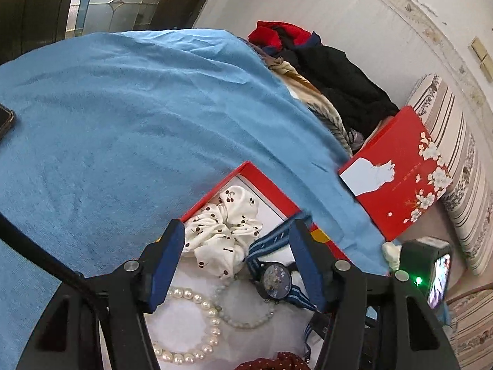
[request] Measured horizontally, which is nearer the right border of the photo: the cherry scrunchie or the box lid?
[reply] the box lid
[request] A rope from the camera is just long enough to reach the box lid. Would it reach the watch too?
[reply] yes
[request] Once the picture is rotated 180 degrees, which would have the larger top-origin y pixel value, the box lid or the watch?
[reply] the box lid
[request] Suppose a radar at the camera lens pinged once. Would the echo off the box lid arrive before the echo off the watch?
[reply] no
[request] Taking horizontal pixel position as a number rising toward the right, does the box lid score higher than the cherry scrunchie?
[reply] yes
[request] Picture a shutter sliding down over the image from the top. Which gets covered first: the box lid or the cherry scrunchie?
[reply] the box lid
